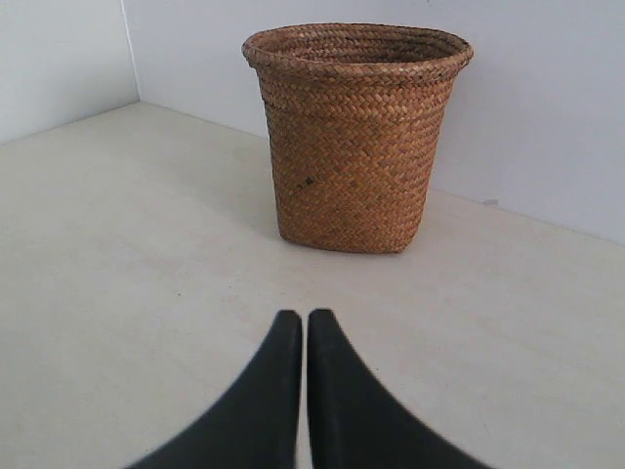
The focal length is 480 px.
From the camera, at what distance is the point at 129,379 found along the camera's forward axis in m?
0.44

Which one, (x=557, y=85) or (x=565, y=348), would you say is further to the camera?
(x=557, y=85)

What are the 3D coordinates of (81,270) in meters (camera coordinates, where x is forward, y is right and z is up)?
(0.583, -0.276, -0.069)

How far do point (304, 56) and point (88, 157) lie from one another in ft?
1.51

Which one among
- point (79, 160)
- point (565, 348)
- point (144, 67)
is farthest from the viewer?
point (144, 67)

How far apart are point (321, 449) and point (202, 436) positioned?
19mm

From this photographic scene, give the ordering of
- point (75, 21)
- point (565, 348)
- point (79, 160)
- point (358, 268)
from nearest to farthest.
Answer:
point (565, 348)
point (358, 268)
point (79, 160)
point (75, 21)

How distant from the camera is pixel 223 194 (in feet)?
2.45

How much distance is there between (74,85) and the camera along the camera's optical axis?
1.01 metres

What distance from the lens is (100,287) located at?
553 mm

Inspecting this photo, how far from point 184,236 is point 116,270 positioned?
0.10 metres

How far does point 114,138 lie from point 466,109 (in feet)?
2.18

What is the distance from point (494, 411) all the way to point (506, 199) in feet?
1.18

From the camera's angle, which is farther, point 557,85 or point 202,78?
point 202,78

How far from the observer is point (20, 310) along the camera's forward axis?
1.715 ft

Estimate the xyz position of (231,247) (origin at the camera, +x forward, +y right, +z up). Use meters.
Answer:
(0.622, -0.102, -0.045)

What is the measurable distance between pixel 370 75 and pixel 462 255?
27.0 cm

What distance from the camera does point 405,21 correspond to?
66.5 centimetres

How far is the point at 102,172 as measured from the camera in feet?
2.69

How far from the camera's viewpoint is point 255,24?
32.55 inches

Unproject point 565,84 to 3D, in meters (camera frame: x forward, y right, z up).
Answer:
(0.580, 0.304, 0.153)

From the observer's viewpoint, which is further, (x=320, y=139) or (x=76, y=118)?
(x=76, y=118)

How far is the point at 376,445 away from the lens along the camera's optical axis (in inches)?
2.52
